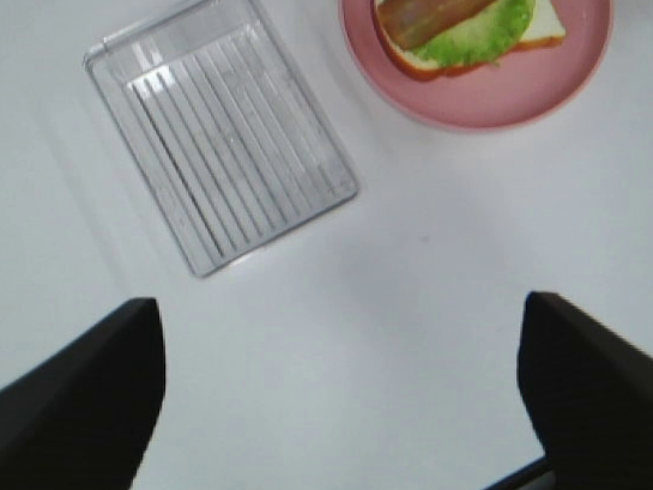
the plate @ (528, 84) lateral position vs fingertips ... Right: 155 millimetres
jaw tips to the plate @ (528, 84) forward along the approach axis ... 361 millimetres
